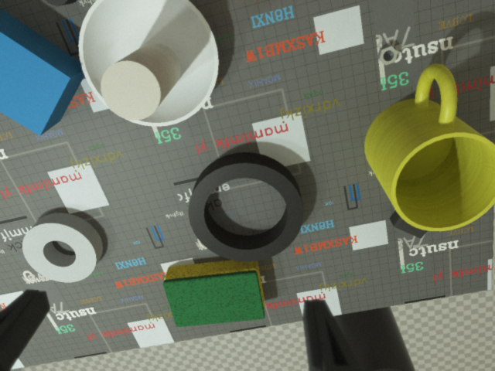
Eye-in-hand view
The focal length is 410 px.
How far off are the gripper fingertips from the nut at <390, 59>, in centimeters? approx 27.5 centimeters
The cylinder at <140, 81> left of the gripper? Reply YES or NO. YES.
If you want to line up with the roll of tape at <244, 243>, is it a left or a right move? Easy: right.
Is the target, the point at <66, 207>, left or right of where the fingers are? Left, no doubt.
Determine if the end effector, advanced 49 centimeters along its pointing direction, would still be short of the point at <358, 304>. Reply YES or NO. NO.
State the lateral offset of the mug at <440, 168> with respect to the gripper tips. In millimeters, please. Looks like 184 millimeters to the right.
